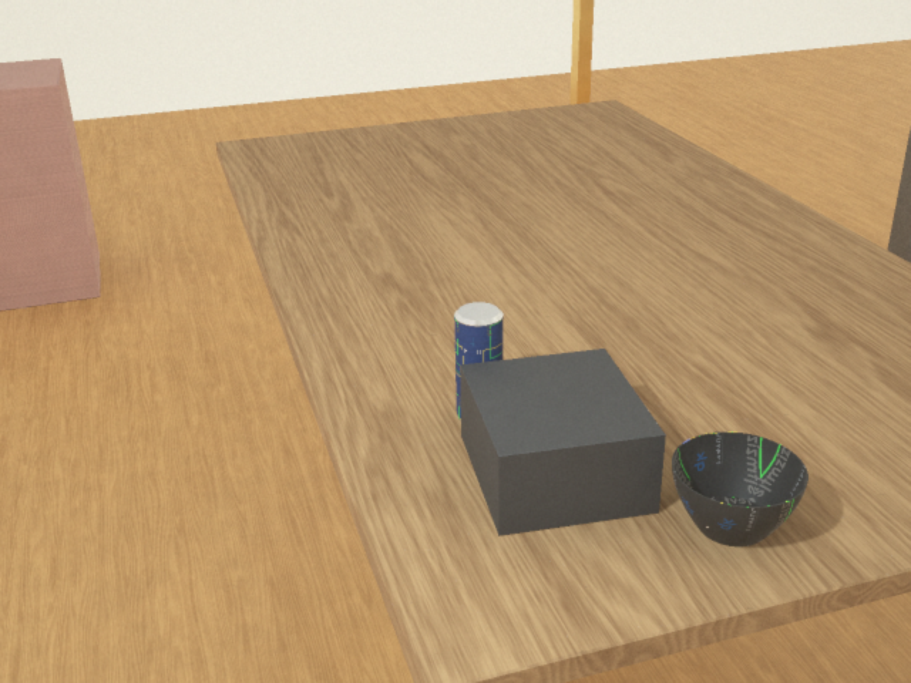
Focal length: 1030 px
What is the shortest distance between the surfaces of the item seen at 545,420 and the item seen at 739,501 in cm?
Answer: 0.8
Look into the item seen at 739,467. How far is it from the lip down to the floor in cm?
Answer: 6.0
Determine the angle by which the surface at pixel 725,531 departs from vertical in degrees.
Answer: 27
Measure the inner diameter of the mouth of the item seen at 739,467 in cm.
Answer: 12.1
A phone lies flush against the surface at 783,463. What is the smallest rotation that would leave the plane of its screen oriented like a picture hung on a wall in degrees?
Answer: 14
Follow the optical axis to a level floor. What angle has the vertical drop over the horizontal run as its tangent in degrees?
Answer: 28
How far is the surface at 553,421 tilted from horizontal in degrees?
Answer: 0
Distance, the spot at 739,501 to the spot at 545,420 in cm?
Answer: 21.0
